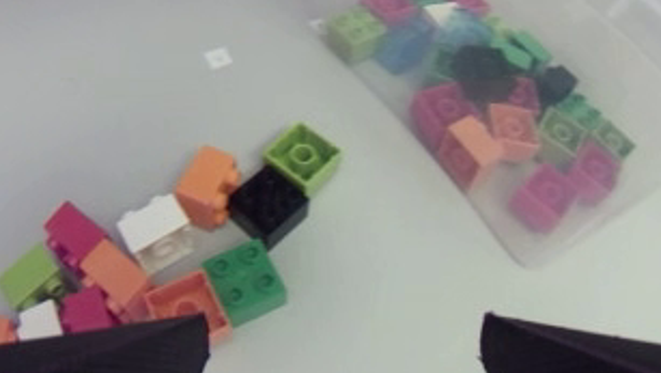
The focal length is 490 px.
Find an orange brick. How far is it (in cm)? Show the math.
Location: (209, 180)
Edges: (192, 220), (226, 153)
Apparent span = √((226 − 192)² + (220 − 153)²) = 75 px
Physical span ≈ 3.9 cm
Depth = focal length × physical span ÷ apparent span = 490 × 3.9 ÷ 75 = 25.5 cm
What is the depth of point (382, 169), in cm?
29.5
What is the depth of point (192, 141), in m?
0.285
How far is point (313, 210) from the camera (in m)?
0.273
